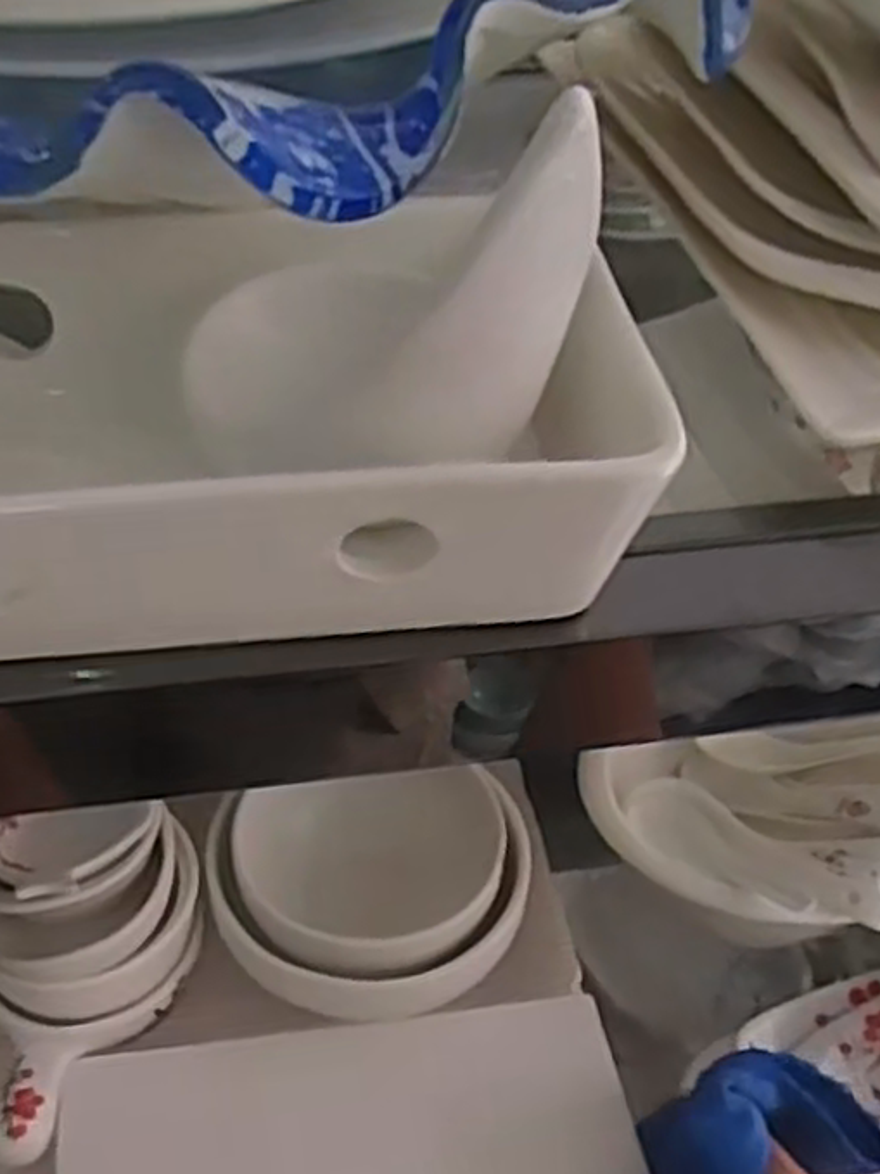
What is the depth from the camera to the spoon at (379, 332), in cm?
28.6
